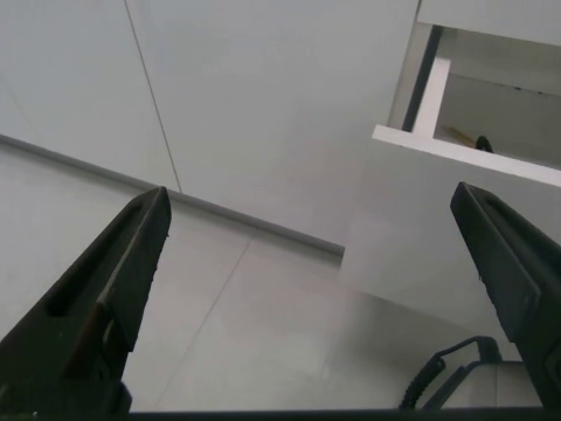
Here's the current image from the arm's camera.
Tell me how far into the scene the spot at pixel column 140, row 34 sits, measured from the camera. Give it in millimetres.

579

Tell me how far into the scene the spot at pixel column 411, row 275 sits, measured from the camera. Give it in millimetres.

391

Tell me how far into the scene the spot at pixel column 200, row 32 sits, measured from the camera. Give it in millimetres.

537

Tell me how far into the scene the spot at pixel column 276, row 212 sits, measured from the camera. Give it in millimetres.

757

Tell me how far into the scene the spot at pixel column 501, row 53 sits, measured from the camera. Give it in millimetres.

624

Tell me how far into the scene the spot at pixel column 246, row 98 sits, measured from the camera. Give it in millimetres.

589

